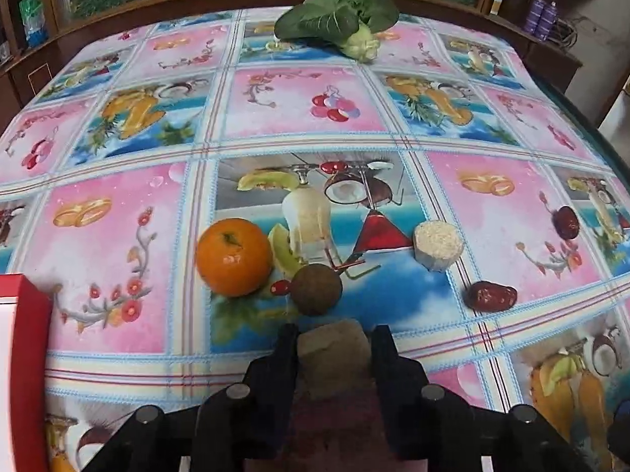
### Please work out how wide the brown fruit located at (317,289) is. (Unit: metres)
It's about 0.02 metres across.

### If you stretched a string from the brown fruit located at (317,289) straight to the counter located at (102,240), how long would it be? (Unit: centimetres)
That's roughly 13 centimetres.

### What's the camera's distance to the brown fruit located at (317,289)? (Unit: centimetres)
13 centimetres, roughly.

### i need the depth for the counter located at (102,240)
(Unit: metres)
Depth: 0.15 metres.

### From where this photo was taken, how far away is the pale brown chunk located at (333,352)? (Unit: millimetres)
Maybe 104 millimetres.

